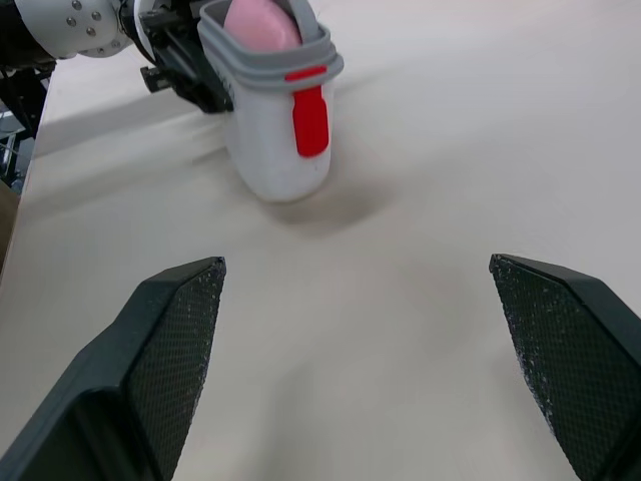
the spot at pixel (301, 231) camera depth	182 millimetres
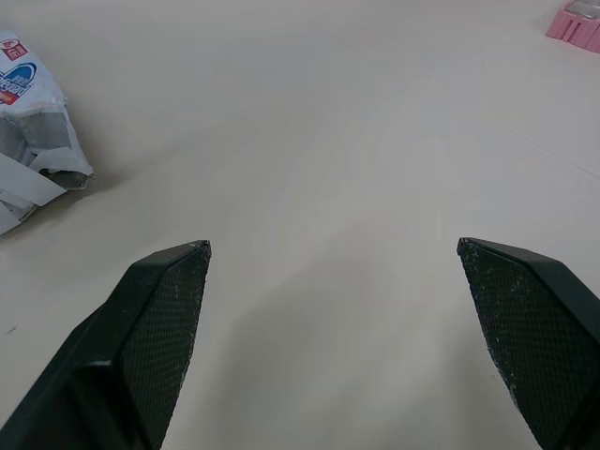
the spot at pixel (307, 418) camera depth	95 millimetres
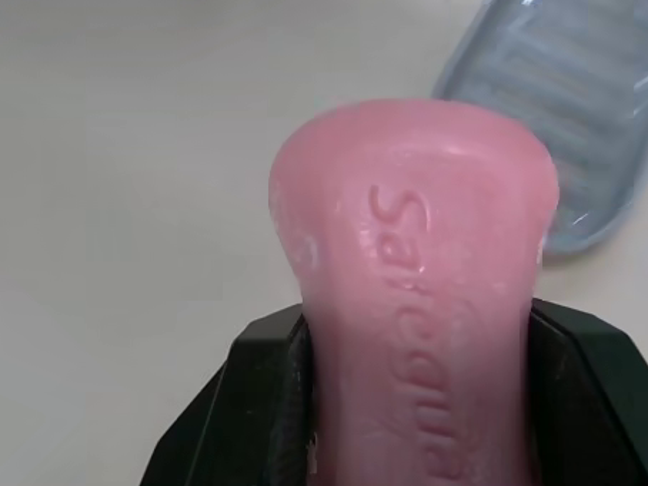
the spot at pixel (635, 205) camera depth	133 millimetres
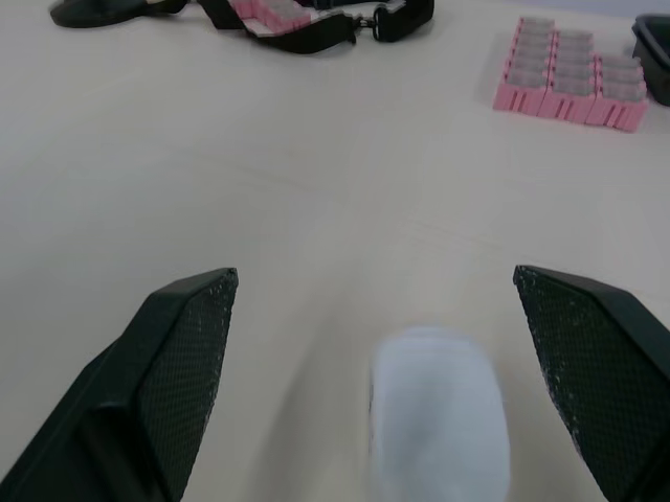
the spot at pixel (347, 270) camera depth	178 millimetres
